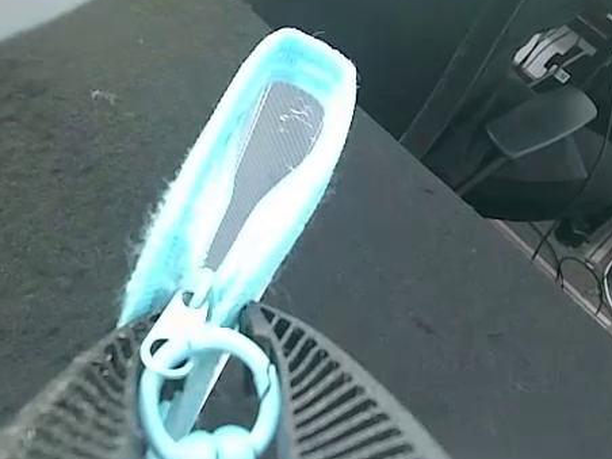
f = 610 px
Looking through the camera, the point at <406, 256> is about 44 centimeters away.
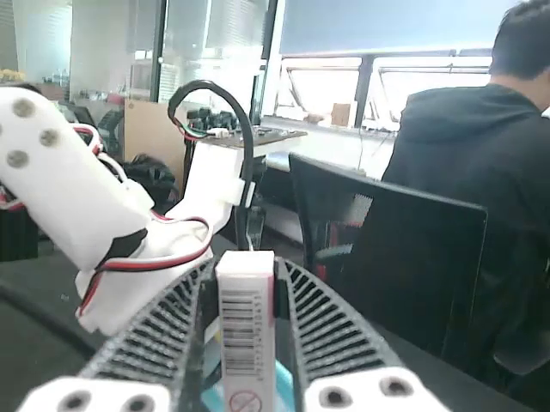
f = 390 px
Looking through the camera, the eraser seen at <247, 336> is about 13 centimeters away.
